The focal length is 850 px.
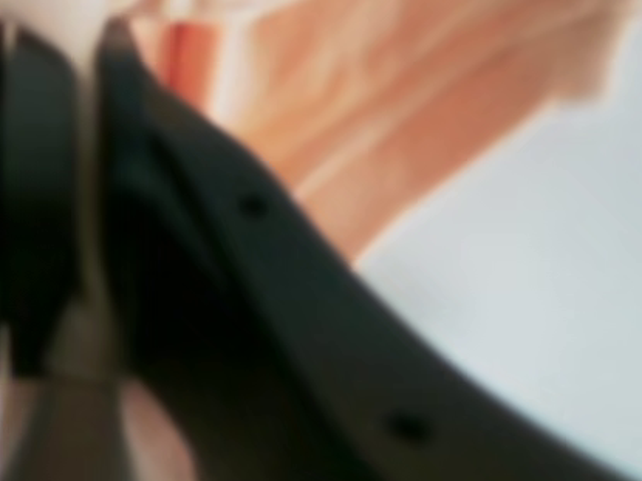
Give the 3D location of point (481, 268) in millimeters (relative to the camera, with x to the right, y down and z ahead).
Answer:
(32, 5, 201)

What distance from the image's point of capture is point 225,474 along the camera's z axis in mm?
84

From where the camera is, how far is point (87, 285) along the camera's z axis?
0.093m

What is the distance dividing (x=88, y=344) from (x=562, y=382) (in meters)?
0.130

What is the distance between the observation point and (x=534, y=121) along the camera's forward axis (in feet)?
0.621

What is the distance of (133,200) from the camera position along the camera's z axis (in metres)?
0.088

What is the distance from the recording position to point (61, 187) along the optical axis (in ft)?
0.288

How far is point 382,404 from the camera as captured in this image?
0.066 metres

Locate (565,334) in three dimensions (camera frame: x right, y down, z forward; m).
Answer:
(0.048, 0.018, 0.201)

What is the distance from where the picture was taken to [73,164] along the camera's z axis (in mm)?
91

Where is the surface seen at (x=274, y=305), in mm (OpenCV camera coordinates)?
(-4, 5, 72)

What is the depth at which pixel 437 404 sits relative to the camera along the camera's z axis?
2.66 inches

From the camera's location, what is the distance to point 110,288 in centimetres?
9.5

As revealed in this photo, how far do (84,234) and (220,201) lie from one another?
19mm
